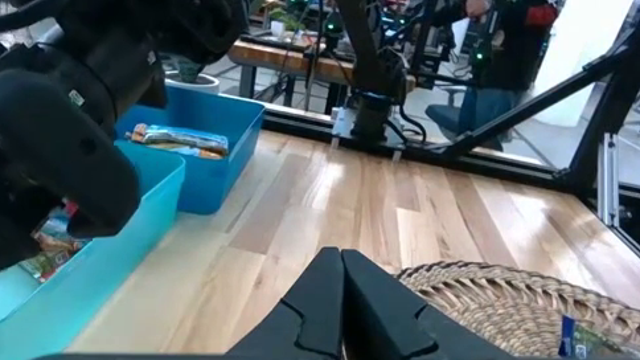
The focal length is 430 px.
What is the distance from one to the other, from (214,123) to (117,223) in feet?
1.760

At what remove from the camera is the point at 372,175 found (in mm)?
664

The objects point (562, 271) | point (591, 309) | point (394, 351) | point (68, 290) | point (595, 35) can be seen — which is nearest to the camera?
point (394, 351)

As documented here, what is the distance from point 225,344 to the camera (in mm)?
295

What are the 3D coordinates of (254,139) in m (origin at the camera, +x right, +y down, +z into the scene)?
(-0.094, -0.057, 0.615)

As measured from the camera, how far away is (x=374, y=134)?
762 millimetres

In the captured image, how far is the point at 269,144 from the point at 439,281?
393 mm

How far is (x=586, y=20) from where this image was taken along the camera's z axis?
12.266 ft

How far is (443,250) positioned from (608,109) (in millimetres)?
427

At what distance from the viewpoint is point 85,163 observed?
0.142m

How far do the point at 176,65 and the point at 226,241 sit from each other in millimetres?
408

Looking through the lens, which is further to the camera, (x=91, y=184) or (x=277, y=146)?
(x=277, y=146)

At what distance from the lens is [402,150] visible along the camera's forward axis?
756 mm

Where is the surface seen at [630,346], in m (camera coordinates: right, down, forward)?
(0.271, 0.145, 0.374)

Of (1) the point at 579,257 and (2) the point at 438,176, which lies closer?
(1) the point at 579,257

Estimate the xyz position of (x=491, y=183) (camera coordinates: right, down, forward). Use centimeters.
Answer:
(28.9, 0.6, 73.1)

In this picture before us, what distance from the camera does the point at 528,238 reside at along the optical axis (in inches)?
21.67

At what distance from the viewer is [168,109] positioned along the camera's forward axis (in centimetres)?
66.7

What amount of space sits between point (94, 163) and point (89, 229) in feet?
0.097

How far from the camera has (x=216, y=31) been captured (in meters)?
0.266

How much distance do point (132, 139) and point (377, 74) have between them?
1.227ft

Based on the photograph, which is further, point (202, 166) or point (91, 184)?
point (202, 166)

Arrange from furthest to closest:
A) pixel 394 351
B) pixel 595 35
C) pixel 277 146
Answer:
pixel 595 35, pixel 277 146, pixel 394 351
